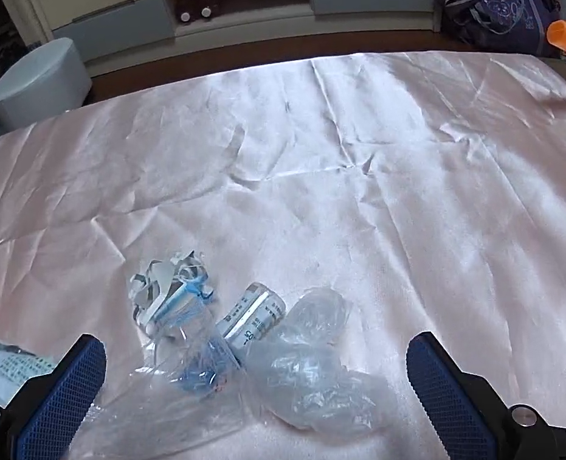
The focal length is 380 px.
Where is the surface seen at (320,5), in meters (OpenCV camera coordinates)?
(0.147, -0.790, 1.153)

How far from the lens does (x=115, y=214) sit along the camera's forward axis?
0.230 m

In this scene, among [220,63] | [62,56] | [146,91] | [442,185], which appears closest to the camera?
[442,185]

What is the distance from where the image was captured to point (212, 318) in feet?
0.570

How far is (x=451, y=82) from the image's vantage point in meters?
0.283

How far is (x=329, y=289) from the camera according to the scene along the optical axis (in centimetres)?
18.0

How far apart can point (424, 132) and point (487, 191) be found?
6.4cm

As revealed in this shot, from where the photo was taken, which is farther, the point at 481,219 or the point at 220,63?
the point at 220,63

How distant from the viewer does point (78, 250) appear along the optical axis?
21.5 cm

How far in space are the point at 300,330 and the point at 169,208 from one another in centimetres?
12.7

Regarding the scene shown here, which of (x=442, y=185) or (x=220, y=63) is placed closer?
(x=442, y=185)

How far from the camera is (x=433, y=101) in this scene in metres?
0.266

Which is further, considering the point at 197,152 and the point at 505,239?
the point at 197,152

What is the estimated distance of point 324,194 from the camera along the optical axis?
220mm

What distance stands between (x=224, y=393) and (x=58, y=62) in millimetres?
1164

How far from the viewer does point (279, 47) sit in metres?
1.226

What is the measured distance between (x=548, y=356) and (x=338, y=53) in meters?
1.213

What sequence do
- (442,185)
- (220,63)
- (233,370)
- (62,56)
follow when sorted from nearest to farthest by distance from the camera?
1. (233,370)
2. (442,185)
3. (62,56)
4. (220,63)

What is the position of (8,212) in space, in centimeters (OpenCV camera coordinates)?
(-22.4, -1.5, 24.8)

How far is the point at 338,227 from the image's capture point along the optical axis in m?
0.204

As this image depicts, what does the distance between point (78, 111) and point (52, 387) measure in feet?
1.109

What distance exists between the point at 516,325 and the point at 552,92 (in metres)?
0.244

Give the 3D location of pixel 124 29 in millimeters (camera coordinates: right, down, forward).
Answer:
(-574, -751, 1158)
